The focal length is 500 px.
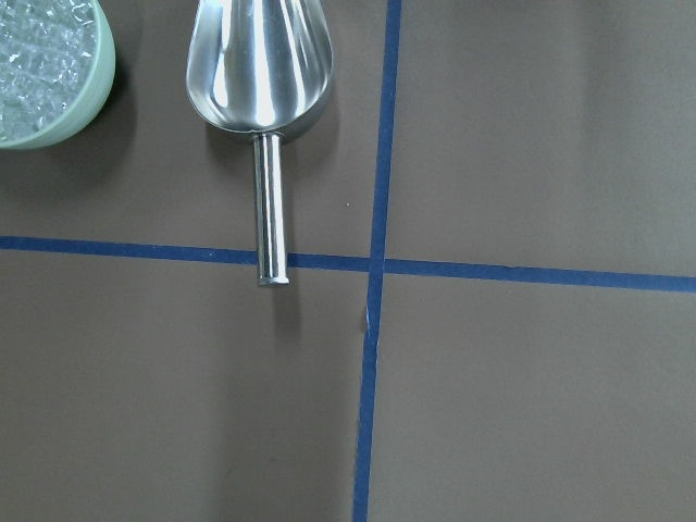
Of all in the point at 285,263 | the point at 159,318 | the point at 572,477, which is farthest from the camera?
the point at 159,318

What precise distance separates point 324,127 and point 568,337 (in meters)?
0.220

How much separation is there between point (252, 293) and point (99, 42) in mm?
189

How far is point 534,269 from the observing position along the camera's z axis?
339 millimetres

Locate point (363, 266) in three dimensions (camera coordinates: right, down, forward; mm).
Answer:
(10, 5, 350)

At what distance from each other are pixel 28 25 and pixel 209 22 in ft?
0.418

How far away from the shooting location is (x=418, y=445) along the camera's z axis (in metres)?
0.339

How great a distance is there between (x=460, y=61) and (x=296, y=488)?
317 millimetres

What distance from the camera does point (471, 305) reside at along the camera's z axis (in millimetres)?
341

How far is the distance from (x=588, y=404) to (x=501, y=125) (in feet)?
0.641

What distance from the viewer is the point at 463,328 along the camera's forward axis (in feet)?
1.118

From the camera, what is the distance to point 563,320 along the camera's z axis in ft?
1.100

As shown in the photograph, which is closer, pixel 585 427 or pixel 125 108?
pixel 585 427

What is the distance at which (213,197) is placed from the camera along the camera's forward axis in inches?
14.27

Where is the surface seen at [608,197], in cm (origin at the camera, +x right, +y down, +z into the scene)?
(17.4, -4.2, 33.8)

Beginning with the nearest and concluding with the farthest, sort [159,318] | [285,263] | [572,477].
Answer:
1. [285,263]
2. [572,477]
3. [159,318]

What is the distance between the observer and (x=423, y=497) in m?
0.337

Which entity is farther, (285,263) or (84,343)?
(84,343)

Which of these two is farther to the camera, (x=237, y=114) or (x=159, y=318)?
(x=159, y=318)

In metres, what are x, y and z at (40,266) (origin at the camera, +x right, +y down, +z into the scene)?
(-0.228, 0.006, 0.372)

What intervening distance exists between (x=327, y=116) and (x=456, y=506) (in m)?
0.281

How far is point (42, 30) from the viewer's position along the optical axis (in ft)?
1.131

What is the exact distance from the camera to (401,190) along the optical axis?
0.350m
